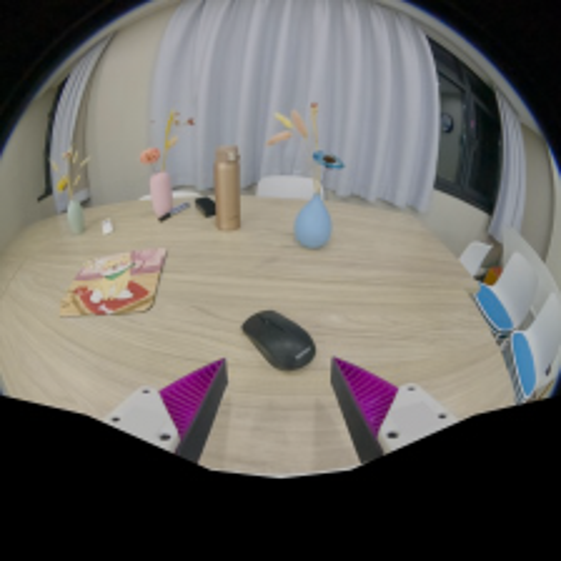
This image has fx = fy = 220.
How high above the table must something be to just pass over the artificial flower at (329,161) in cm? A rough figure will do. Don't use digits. Twenty-two centimetres.
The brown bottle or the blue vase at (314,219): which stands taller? The brown bottle.
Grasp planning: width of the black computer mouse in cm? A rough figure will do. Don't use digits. Six centimetres.
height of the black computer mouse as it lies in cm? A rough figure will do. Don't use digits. Three centimetres.
